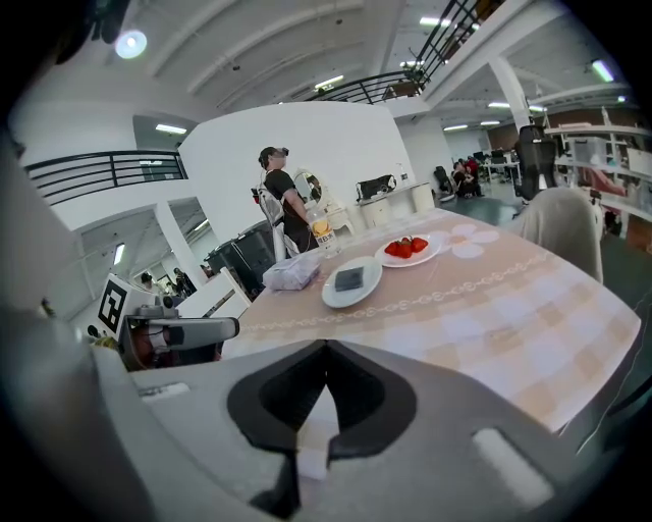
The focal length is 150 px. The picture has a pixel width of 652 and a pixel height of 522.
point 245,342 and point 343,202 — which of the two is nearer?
point 245,342

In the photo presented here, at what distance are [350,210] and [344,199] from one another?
7.83 inches

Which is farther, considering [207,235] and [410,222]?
[207,235]

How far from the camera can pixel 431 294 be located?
0.648 ft

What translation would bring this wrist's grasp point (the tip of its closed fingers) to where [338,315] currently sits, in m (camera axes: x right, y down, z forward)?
(0.026, 0.036, 0.140)

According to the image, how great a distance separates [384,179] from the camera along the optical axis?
1.783m

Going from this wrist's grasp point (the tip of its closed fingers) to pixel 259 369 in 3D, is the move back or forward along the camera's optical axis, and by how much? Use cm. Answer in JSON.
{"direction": "back", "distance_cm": 4.9}

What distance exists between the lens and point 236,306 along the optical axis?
70.4cm

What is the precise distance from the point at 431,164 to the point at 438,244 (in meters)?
5.248

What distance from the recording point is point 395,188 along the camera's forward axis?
1.862 meters

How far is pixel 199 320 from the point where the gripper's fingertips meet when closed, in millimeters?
130

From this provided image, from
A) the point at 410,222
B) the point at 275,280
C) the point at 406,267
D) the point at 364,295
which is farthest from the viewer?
the point at 410,222

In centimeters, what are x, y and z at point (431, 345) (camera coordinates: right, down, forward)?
(11.3, 9.0, 13.6)

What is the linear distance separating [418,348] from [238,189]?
124.41 inches

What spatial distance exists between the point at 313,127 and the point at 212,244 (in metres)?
3.535

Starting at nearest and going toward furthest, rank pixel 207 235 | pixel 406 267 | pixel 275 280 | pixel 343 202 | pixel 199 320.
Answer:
1. pixel 199 320
2. pixel 406 267
3. pixel 275 280
4. pixel 343 202
5. pixel 207 235

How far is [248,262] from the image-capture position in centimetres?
223.7

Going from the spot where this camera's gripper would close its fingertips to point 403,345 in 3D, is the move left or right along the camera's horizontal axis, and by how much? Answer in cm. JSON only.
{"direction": "right", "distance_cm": 9.4}

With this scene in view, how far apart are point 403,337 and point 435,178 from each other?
5429 millimetres

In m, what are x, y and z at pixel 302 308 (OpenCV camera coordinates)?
(-0.053, 0.098, 0.313)

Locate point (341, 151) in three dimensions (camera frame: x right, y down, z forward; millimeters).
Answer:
(217, -1682, 2046)

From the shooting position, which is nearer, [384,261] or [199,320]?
[199,320]

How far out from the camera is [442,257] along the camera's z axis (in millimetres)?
256

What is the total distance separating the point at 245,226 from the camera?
2639 millimetres

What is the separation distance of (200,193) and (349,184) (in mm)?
3021

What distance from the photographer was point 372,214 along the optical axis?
6.393 ft

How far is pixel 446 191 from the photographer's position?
11.589ft
